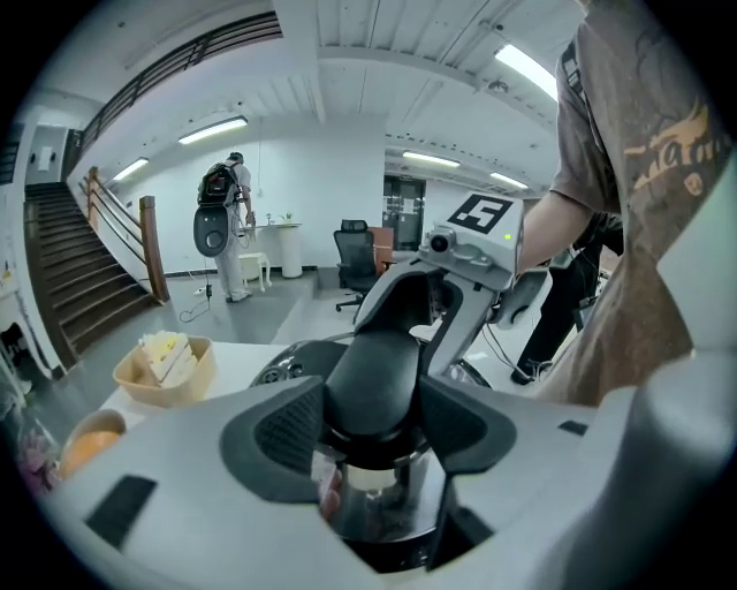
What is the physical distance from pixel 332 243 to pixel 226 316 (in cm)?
187.7

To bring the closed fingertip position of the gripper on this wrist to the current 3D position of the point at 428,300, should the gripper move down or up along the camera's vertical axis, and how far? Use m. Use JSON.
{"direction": "up", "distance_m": 0.045}

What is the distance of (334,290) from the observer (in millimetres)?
2644

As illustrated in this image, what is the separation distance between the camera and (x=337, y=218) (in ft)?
8.515

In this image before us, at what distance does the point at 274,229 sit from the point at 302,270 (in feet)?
2.667

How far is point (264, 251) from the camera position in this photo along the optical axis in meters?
2.297

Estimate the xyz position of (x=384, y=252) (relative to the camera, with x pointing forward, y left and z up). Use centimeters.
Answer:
(250.5, -21.8, 58.1)

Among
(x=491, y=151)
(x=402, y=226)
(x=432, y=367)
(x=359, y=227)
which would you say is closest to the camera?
(x=432, y=367)

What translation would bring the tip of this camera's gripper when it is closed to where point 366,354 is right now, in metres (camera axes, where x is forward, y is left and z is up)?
(0.007, 0.010, 0.010)

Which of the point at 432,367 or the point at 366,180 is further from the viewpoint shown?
the point at 366,180

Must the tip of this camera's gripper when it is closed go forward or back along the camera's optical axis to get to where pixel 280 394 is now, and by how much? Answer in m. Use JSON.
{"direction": "back", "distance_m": 0.048}

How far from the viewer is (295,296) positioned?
181.3 cm

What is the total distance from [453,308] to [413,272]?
0.059 metres

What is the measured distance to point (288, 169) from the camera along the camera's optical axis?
2.208 meters

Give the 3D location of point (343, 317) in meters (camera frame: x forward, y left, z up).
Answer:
(1.962, 0.293, -0.290)

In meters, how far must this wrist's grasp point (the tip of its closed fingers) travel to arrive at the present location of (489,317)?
0.125

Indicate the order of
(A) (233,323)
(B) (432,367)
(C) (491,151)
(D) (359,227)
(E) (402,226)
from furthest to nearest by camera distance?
(E) (402,226)
(C) (491,151)
(D) (359,227)
(A) (233,323)
(B) (432,367)

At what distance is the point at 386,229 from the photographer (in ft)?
8.453

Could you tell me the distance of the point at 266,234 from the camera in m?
2.237

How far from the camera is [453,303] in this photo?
5.29 inches

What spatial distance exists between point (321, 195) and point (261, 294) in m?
1.726

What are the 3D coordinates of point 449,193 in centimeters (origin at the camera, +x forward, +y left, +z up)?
(432.3, -231.4, 286.2)

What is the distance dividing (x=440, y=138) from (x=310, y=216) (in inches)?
115.55

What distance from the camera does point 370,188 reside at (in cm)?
249.8

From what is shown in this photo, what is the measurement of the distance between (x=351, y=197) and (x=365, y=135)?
41.89 inches

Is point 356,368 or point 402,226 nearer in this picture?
point 356,368
